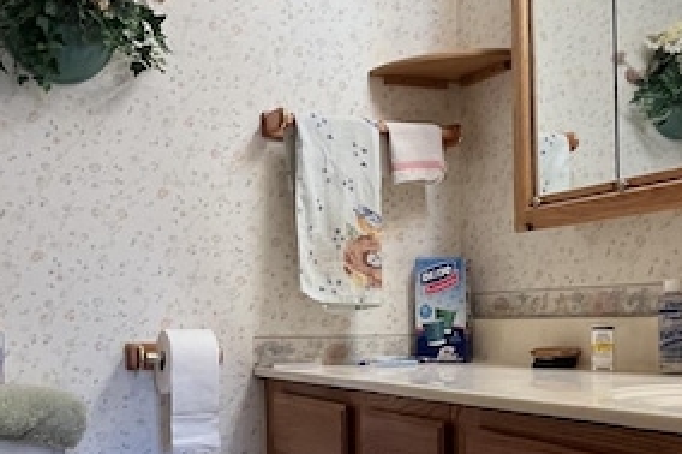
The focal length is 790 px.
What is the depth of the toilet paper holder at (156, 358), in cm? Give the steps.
Edge pixels: (122, 359), (224, 354)
True size ~ 22.3 cm
Size in pixels = sqrt((224 - 122)**2 + (359 - 354)**2) = 102 px
Depth = focal length * true size / size in pixels = 790 * 22.3 / 102 = 172.7 cm
